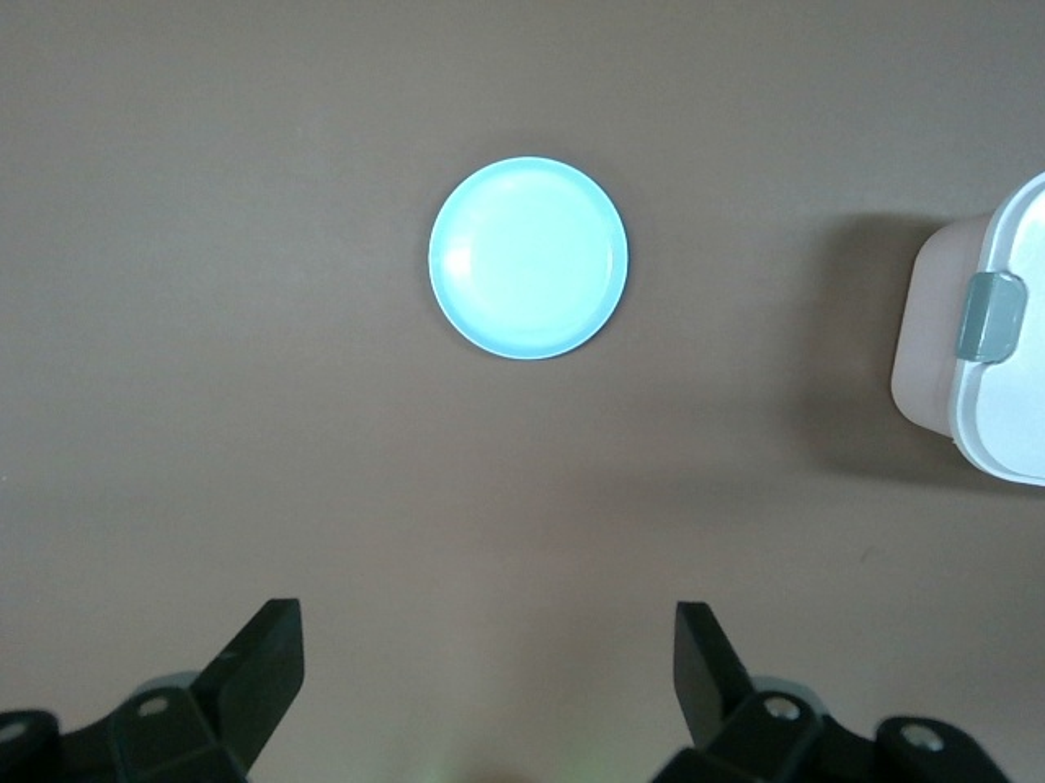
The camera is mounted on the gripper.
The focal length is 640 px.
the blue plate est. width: 18.3 cm
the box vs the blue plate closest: The box
